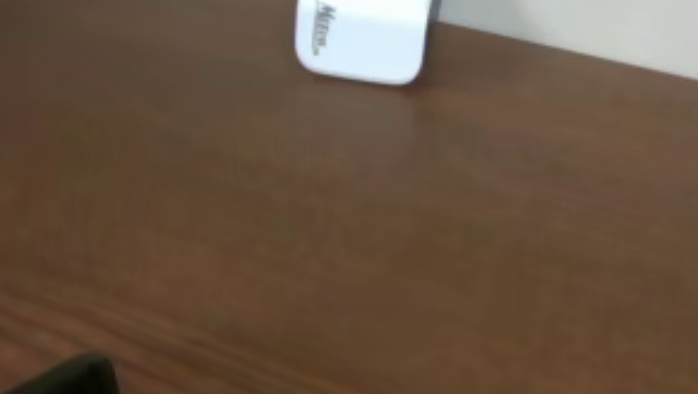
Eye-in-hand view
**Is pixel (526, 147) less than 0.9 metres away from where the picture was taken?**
yep

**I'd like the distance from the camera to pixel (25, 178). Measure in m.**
0.448 metres

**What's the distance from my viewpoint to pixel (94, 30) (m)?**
0.611 metres

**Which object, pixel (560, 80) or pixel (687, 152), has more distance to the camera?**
pixel (560, 80)

